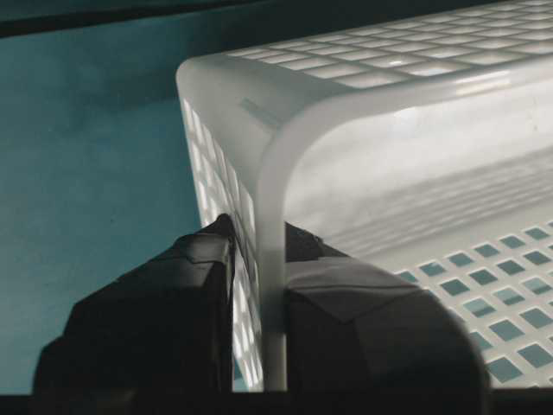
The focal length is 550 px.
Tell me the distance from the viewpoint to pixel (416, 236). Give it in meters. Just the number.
0.266
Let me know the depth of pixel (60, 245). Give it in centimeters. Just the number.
20.7
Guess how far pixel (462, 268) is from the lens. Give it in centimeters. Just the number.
25.0
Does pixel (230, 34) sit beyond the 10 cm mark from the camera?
Yes
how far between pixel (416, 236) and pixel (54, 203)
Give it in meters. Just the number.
0.165
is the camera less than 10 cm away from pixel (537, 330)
No
